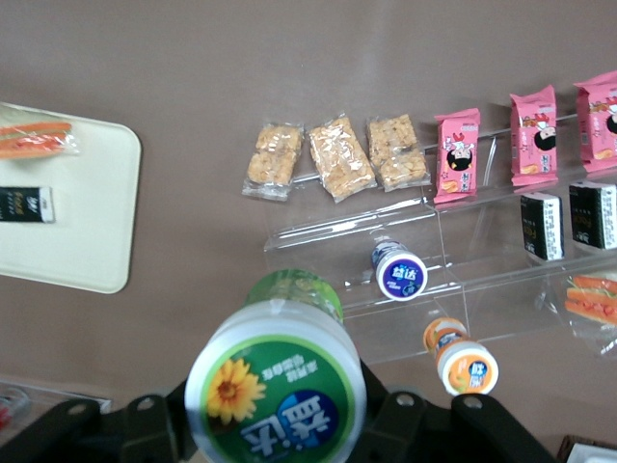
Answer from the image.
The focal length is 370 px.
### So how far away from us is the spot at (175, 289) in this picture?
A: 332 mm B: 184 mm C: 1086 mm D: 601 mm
D

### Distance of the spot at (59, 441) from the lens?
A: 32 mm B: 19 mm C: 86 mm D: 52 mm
C

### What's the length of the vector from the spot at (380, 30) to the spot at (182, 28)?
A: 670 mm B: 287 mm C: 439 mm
B

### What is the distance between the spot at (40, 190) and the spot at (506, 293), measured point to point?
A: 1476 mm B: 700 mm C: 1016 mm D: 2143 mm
B

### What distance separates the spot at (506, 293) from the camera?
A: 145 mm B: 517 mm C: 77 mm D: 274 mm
B

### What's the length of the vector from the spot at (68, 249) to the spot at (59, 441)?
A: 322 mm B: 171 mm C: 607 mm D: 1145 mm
C

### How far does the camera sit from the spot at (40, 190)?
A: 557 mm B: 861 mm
A

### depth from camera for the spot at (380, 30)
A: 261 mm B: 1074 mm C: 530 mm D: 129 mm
C

